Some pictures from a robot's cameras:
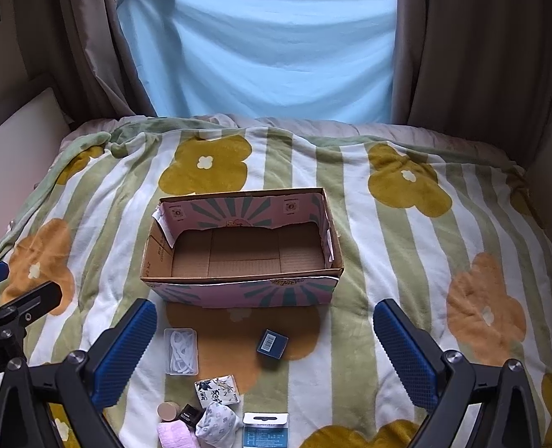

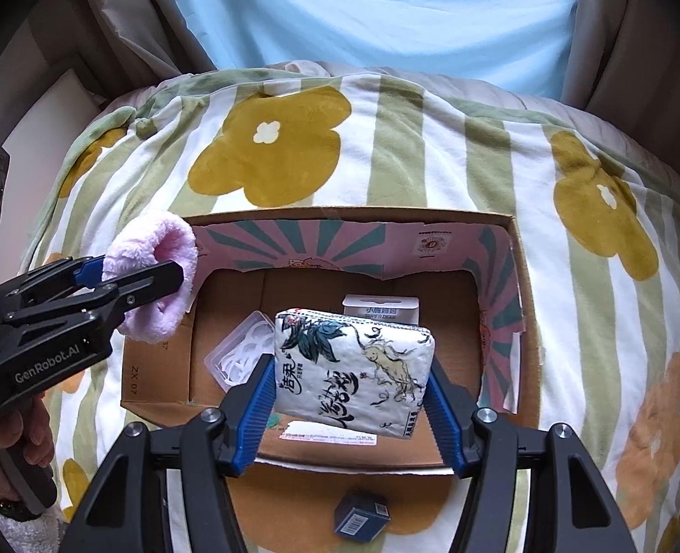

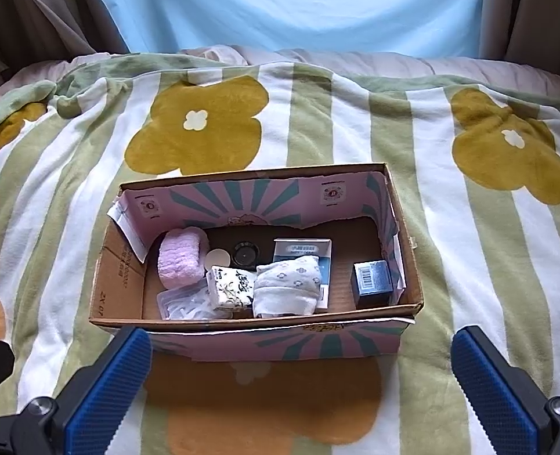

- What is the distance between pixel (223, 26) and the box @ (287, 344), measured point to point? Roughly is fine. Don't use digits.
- Eighty-eight centimetres
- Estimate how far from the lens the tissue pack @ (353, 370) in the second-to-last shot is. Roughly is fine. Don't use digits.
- Ten centimetres
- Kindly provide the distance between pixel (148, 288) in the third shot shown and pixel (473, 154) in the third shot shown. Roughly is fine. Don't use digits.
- Fifty-one centimetres
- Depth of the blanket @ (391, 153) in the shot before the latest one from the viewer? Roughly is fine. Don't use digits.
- Thirty-four centimetres
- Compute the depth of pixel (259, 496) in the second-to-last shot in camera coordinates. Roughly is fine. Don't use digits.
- Twenty-one centimetres
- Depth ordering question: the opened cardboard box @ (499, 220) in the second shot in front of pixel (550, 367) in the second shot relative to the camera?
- Yes
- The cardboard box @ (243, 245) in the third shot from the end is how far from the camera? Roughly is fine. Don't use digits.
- Forty-eight centimetres
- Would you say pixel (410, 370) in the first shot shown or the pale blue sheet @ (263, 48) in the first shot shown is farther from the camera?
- The pale blue sheet @ (263, 48) in the first shot shown
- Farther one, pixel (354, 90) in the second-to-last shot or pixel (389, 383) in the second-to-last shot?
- Pixel (354, 90) in the second-to-last shot
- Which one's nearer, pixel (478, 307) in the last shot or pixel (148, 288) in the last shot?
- Pixel (478, 307) in the last shot
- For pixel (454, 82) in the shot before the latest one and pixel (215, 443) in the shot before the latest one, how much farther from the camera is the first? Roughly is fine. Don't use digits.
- Thirty-nine centimetres
